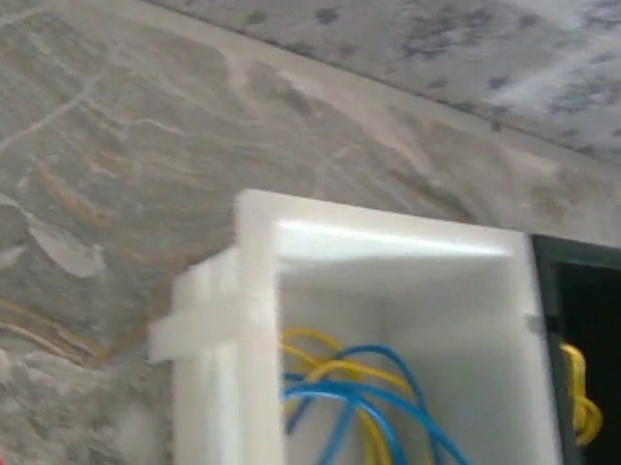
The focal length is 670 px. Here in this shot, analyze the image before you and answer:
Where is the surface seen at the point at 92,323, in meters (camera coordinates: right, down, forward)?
(-0.077, 0.032, 0.231)

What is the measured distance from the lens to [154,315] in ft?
0.803

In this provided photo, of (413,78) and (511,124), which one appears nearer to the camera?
(413,78)

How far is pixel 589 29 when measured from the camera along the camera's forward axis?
1.082ft

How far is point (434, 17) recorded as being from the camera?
0.319m

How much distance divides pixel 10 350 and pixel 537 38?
0.917 ft

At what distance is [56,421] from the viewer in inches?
8.50

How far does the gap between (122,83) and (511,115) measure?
0.248 metres

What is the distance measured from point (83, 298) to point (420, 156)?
0.621ft

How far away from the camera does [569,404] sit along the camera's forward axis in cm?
23.9

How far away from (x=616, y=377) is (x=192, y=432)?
0.728ft

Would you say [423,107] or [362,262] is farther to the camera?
[423,107]

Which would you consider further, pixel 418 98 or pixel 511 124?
pixel 511 124

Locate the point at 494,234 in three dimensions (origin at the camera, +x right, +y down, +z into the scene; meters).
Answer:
(0.066, 0.001, 0.242)

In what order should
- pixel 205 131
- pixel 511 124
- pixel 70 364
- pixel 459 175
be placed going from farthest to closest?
1. pixel 511 124
2. pixel 459 175
3. pixel 205 131
4. pixel 70 364

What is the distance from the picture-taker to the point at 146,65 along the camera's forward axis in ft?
0.891

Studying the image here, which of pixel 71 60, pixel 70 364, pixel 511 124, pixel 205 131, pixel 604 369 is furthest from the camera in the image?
pixel 511 124

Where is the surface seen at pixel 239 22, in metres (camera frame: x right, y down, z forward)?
(-0.034, -0.099, 0.317)

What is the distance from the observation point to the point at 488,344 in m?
0.248

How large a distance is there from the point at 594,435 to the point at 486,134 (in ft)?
0.569

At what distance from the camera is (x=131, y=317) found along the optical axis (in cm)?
24.0

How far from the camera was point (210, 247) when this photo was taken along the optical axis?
0.265 m

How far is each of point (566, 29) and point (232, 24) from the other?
162mm
